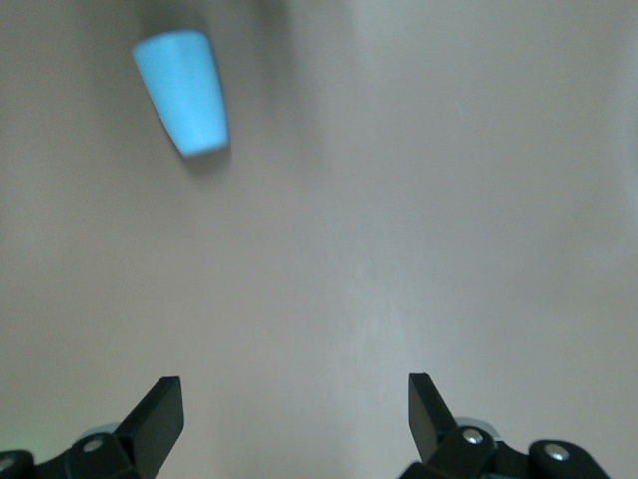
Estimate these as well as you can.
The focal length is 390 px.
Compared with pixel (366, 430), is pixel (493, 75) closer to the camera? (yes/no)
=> Yes.
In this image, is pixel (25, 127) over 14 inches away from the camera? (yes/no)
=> Yes.
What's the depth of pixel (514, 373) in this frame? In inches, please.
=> 19 inches.
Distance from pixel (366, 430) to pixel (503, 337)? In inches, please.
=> 8 inches.
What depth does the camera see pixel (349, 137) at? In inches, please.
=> 18 inches.
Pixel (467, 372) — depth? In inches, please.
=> 19 inches.
